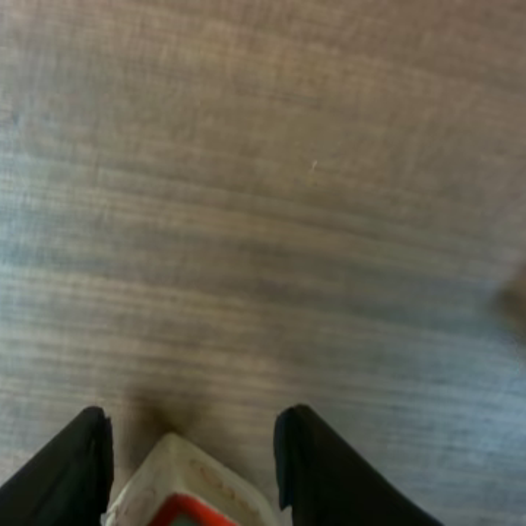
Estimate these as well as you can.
**Question:** Compute the left/right, up/down and forward/back components of the move to the red-lettered cube at (189, 503), in the hand frame.
**Answer:** 0.1 cm to the left, 0.9 cm down, 0.9 cm back.

